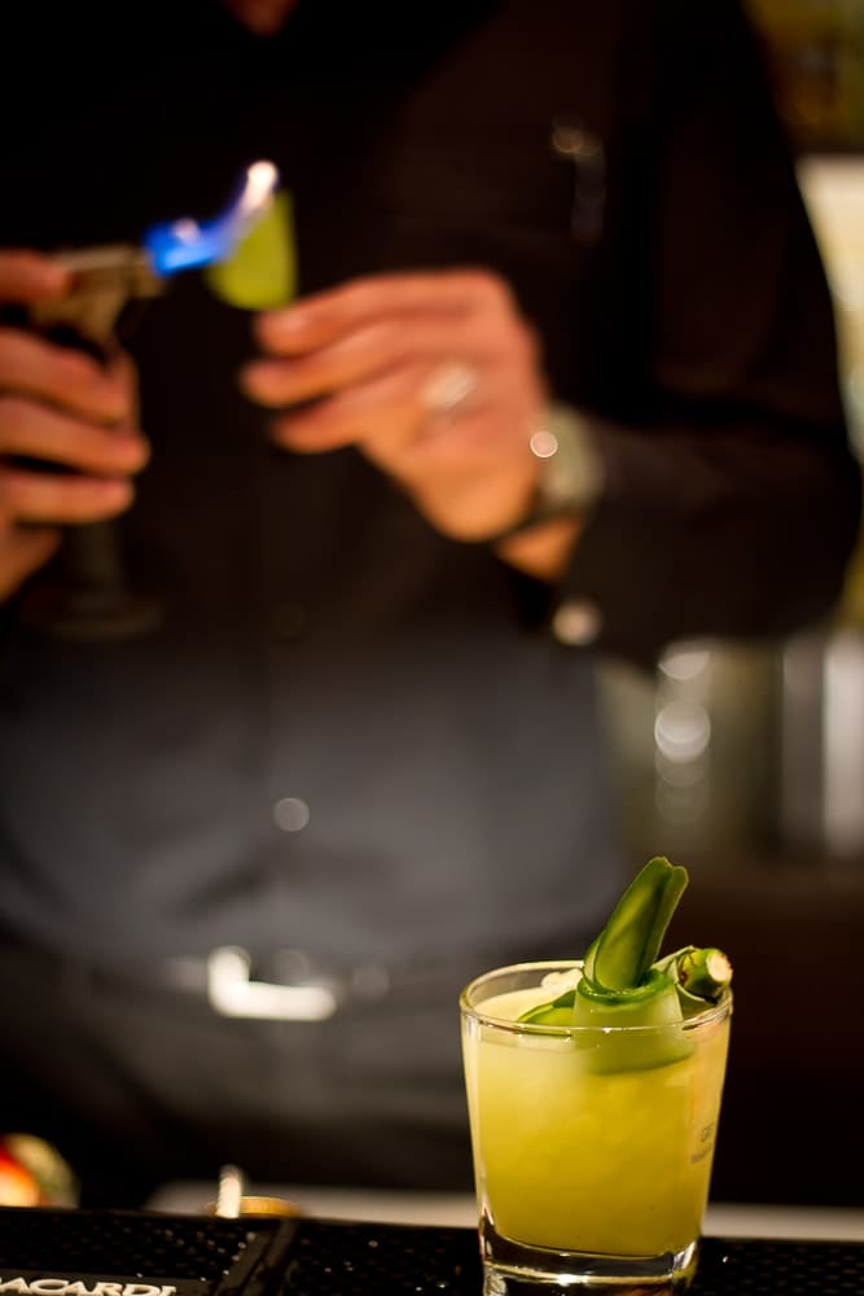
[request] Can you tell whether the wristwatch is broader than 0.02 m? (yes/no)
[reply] yes
